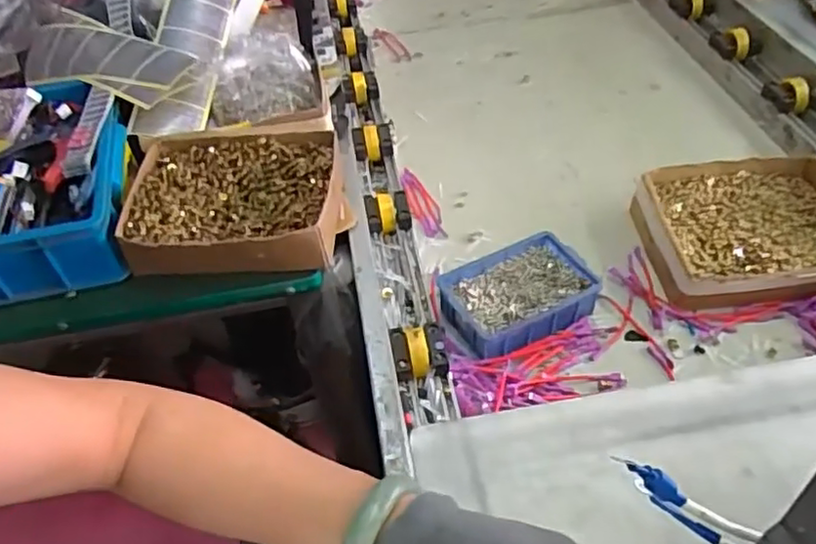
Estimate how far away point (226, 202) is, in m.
0.672
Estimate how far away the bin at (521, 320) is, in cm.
68.8
